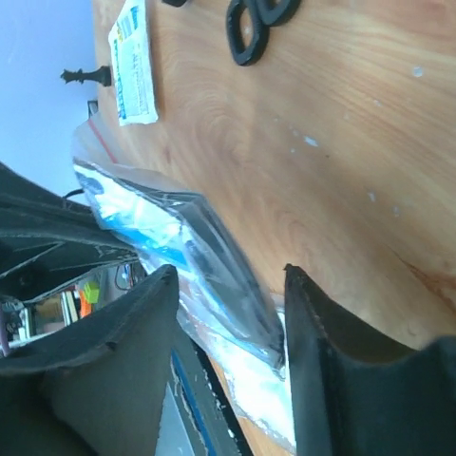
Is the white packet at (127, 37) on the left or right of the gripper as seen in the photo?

Pretty sure it's left.

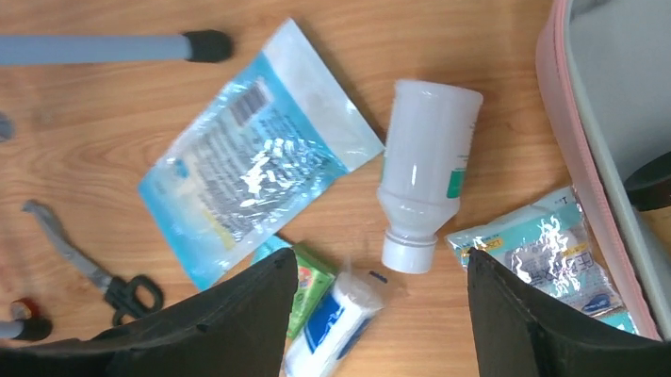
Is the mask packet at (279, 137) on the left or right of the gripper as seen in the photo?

Pretty sure it's left.

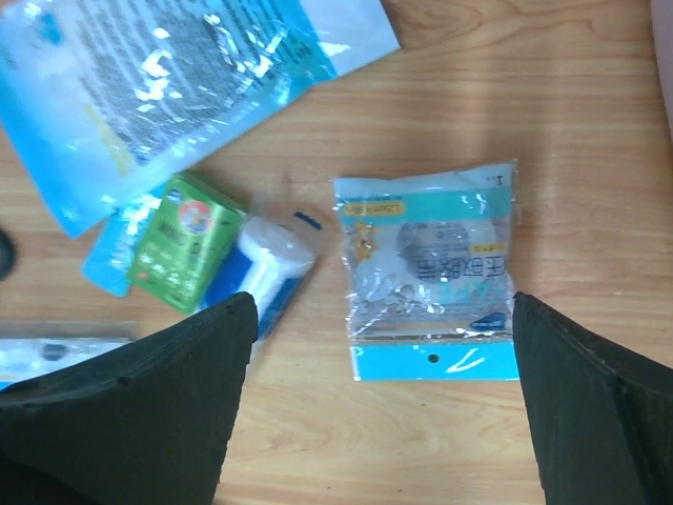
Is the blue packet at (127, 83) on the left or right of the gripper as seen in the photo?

Pretty sure it's left.

